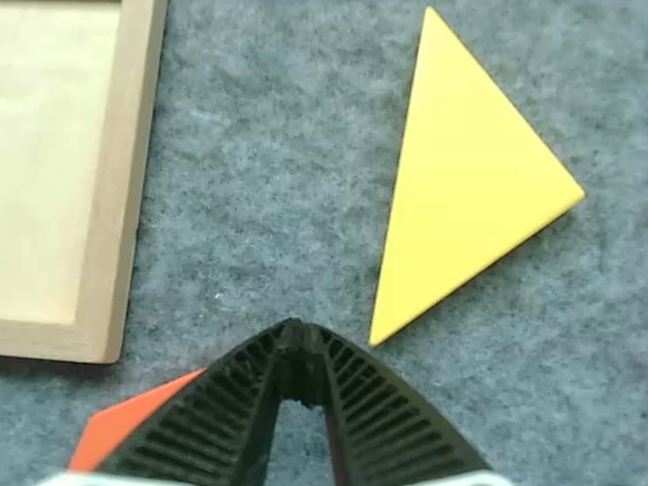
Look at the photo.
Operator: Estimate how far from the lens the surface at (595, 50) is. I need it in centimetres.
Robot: 14.1cm.
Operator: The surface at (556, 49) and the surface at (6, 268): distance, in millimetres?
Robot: 168mm.
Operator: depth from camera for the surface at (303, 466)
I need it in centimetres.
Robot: 13.0cm.
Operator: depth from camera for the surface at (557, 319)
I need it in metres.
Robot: 0.131m.
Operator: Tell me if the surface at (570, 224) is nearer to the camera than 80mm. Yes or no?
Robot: No.
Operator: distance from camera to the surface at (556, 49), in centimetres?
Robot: 14.2cm.
